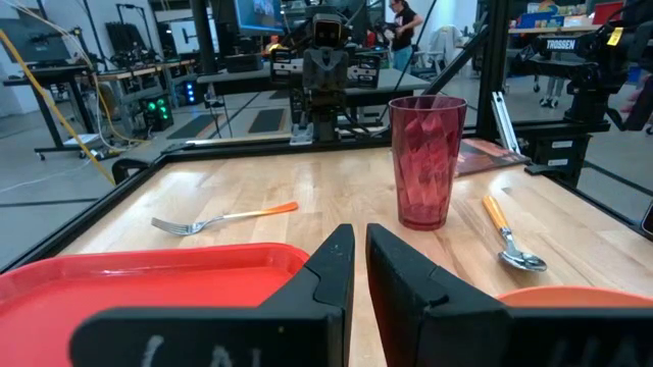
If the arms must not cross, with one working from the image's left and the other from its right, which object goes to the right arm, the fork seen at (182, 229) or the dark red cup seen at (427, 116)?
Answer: the dark red cup
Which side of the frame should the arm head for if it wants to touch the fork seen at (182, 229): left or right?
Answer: left
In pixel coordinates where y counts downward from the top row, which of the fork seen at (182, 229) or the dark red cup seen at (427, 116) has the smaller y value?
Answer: the dark red cup
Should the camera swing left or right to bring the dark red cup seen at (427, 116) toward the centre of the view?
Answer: right
